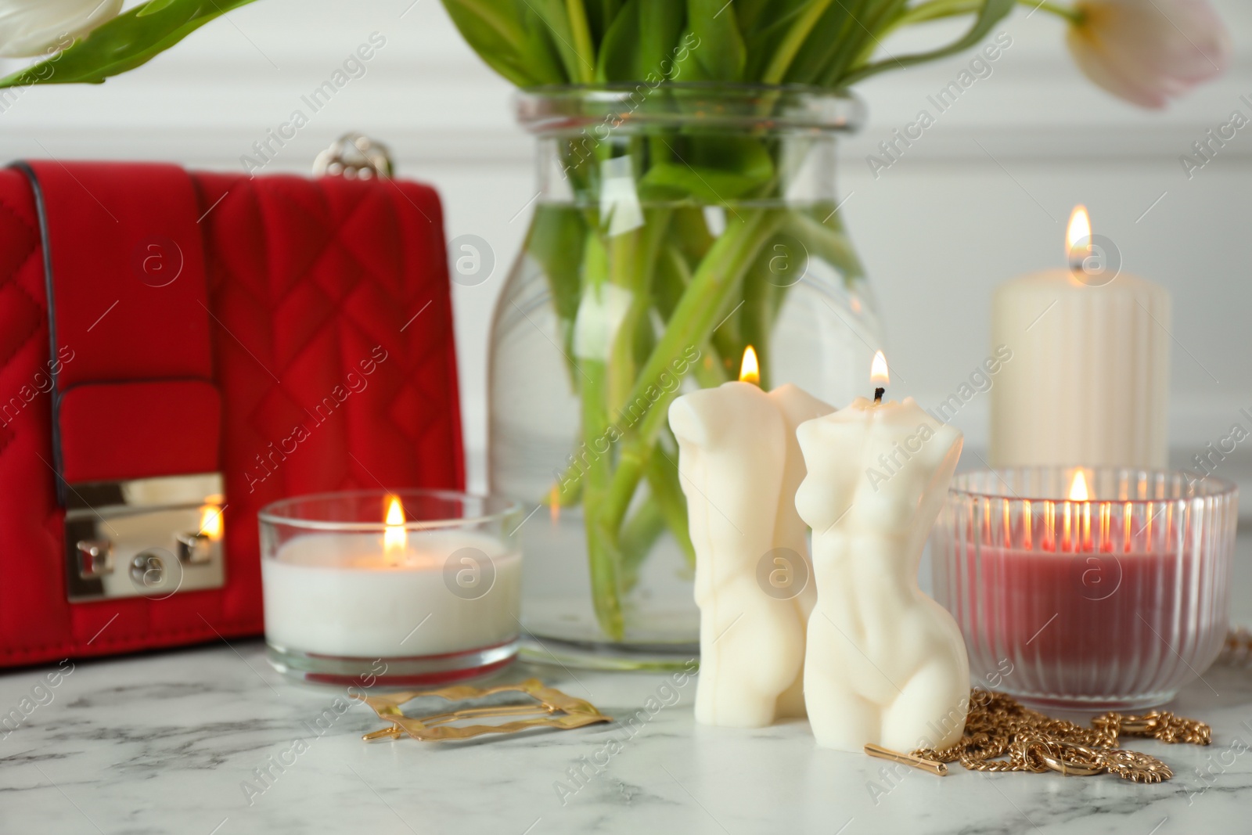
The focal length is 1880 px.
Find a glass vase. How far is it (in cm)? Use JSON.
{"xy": [659, 328], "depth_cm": 60.1}
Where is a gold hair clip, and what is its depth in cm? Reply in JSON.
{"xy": [441, 728], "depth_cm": 53.0}
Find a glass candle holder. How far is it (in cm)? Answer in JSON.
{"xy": [1087, 580], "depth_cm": 53.8}
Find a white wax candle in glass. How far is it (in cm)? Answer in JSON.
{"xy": [390, 586], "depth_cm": 57.0}
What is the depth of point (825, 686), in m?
0.52
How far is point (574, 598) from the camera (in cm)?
61.3
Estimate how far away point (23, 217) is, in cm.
60.4
